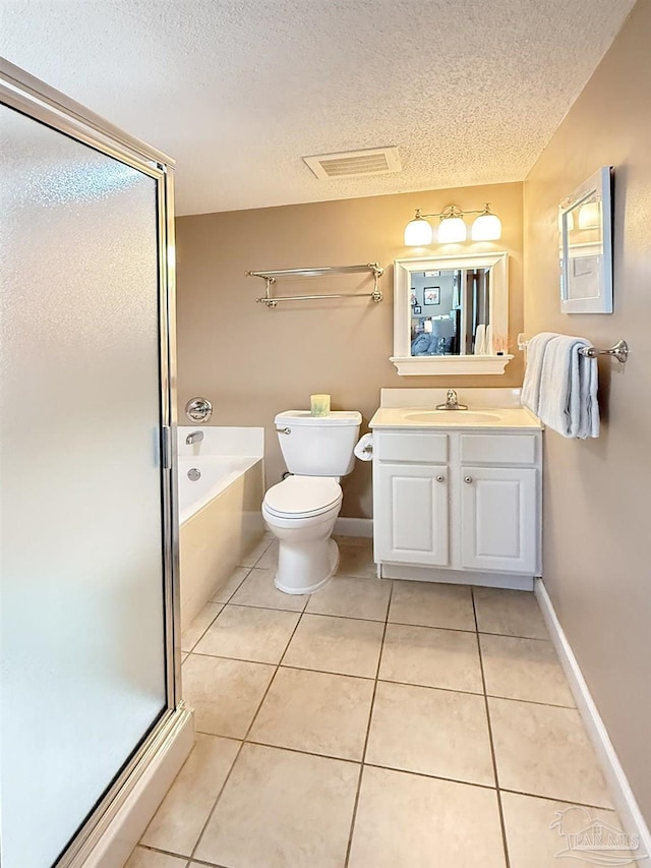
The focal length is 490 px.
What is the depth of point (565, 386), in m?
1.454
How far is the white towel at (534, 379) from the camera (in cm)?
184.6
